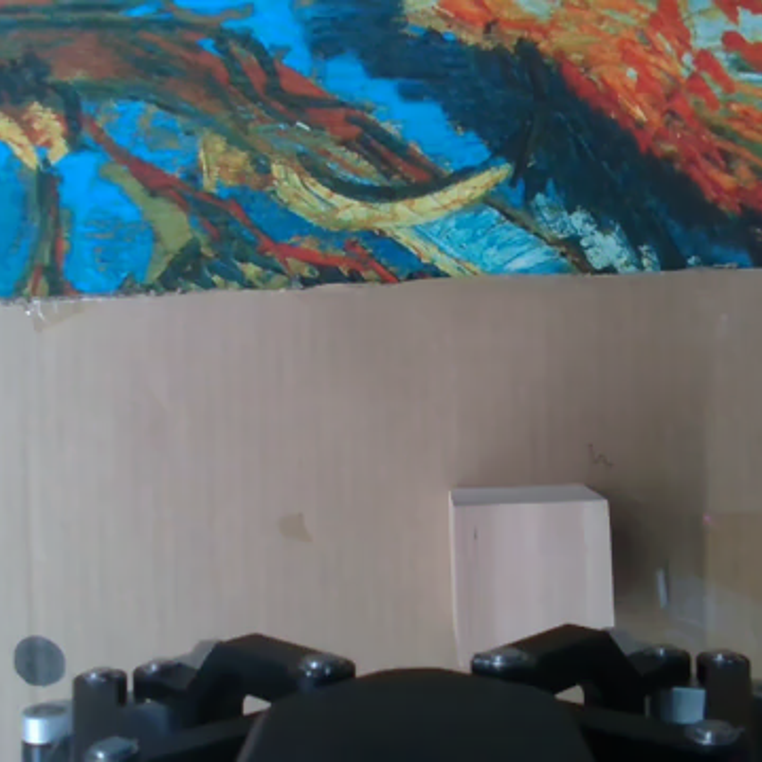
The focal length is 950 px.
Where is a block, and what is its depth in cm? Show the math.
Location: (530, 530)
Edges: (454, 578), (610, 571)
Apparent span = √((610 − 454)² + (578 − 571)²) = 156 px
Real span ≈ 5.8 cm
Depth = focal length × real span / apparent span = 950 × 5.8 / 156 = 35.3 cm
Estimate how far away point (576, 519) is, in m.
0.354
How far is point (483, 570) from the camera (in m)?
0.352
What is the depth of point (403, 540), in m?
0.408
